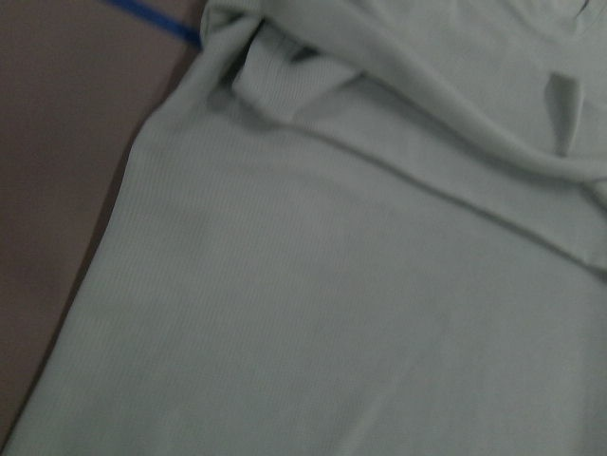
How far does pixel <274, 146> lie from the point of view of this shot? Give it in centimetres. Close to 27.9 cm.
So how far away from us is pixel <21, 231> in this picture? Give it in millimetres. It's about 216 mm away.
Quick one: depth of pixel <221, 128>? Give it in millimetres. Somewhere near 264 mm.
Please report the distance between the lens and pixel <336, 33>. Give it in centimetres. Roughly 27.6 cm.
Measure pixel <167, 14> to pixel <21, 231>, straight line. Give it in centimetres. Somewhere around 14.4 cm.
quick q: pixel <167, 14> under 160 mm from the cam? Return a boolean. false
